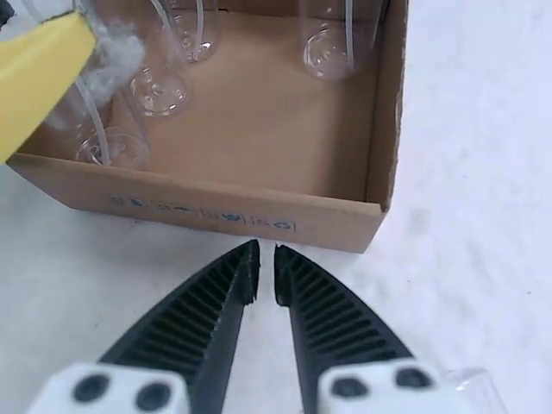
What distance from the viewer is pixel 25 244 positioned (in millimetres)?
205

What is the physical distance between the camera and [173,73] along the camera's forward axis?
0.829ft

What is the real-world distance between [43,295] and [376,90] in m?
0.218

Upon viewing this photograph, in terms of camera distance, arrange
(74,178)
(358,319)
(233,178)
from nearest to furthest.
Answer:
(358,319) → (74,178) → (233,178)

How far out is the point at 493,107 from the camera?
24.2 centimetres

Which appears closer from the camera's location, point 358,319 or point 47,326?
point 358,319

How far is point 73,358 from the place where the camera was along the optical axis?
18.1cm

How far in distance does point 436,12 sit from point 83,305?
29.4 cm

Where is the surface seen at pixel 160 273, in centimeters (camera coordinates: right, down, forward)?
(-6.2, 3.4, 19.8)

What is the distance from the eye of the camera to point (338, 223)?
164 millimetres

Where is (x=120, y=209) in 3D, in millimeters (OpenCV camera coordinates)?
(-83, 1, 200)

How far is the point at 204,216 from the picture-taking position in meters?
0.187

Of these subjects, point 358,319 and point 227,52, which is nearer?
point 358,319

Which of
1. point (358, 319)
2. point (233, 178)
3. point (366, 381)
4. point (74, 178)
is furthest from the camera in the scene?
point (233, 178)

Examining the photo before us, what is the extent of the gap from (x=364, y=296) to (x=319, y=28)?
0.552ft

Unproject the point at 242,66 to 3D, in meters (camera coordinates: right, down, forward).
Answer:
(-0.027, -0.094, 0.261)

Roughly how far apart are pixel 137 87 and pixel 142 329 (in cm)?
19.4

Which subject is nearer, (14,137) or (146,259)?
(14,137)

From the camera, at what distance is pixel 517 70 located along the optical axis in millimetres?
254

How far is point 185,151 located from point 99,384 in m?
0.176

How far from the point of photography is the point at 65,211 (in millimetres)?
214

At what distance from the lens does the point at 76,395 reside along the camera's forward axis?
71mm

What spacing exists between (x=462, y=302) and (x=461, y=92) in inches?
5.28
